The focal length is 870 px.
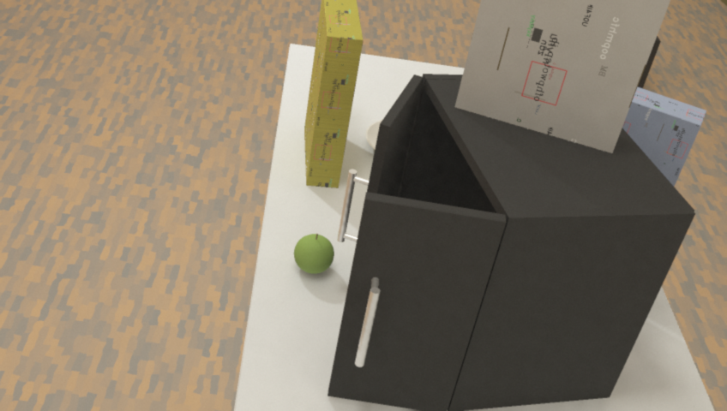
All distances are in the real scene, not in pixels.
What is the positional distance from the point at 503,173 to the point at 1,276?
75.11 inches

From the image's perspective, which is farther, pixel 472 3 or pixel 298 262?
pixel 472 3

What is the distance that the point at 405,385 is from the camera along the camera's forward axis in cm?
110.5

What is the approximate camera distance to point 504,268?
1001 mm

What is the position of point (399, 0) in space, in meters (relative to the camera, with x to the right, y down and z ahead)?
(0.192, -1.084, 4.616)

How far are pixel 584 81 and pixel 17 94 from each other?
8.966 feet

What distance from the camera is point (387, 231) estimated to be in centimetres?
96.7

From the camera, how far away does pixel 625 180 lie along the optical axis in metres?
1.060

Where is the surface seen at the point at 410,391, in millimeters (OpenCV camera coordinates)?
(59, 237, 1110)

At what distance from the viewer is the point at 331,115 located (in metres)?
1.426

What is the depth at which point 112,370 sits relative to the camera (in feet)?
7.478

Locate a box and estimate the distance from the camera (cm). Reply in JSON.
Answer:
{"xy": [332, 91], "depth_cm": 140.0}

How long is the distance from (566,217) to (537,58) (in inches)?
8.57

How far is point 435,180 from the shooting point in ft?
4.293

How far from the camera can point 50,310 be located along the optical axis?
95.18 inches

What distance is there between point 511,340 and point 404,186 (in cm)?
31.9

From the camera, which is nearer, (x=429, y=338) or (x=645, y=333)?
(x=429, y=338)

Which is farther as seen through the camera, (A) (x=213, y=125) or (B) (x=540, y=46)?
(A) (x=213, y=125)
